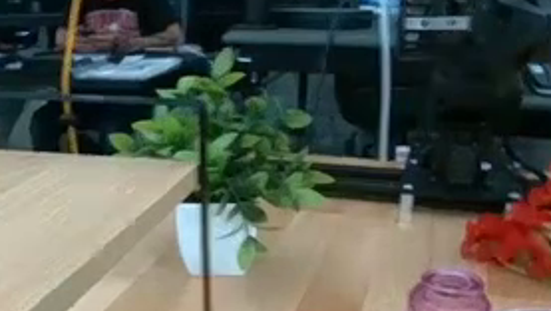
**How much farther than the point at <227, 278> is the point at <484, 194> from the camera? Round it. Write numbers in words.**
seven inches

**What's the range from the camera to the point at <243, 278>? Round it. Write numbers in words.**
twenty-two inches

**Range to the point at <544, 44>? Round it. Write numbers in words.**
nineteen inches

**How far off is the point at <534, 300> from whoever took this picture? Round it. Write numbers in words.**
twenty-one inches

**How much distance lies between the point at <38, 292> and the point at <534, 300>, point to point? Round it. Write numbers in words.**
seventeen inches

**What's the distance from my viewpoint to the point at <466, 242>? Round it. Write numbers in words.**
twenty-four inches

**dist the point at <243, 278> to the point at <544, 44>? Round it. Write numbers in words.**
eleven inches

